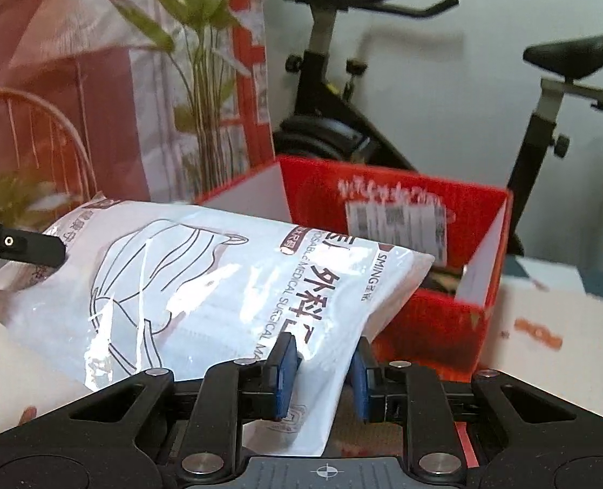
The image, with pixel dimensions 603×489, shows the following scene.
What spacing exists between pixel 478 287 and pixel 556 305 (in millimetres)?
204

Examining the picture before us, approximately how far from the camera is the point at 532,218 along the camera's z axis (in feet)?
3.68

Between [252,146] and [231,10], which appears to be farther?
[252,146]

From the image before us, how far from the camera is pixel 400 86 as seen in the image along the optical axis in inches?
45.61

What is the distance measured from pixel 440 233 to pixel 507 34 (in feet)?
2.81

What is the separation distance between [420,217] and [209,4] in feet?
2.04

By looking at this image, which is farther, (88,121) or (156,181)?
(156,181)

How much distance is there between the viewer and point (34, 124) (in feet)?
1.57

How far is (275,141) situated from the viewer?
1.11 metres

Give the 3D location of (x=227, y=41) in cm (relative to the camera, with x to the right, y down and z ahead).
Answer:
(-16.6, -44.0, 78.6)

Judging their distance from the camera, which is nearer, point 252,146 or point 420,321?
point 420,321

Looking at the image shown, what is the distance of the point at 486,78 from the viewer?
1.01 metres

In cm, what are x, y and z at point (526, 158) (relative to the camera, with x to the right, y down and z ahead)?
(51.5, -20.1, 81.0)

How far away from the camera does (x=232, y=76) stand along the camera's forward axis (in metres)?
0.83

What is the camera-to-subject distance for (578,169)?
0.98 meters

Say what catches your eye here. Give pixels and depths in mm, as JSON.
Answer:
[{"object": "red box", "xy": [395, 219], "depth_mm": 484}, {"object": "plant", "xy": [196, 36], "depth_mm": 713}, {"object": "exercise bike", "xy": [347, 119], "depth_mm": 1004}]

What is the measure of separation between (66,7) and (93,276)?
52.3 centimetres

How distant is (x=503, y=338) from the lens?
1.249ft
